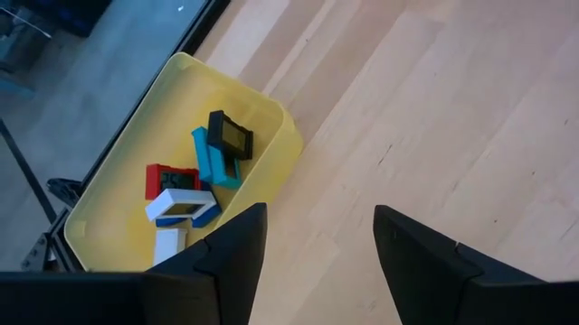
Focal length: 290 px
To line up with the yellow tray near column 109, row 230, the gripper must shift left.
Looking down the gripper's axis, the fingertips are behind the yellow tray by 233 mm.
Looking through the wrist camera, the vertical separation between the gripper's forward line and the yellow tray is 156 mm down.
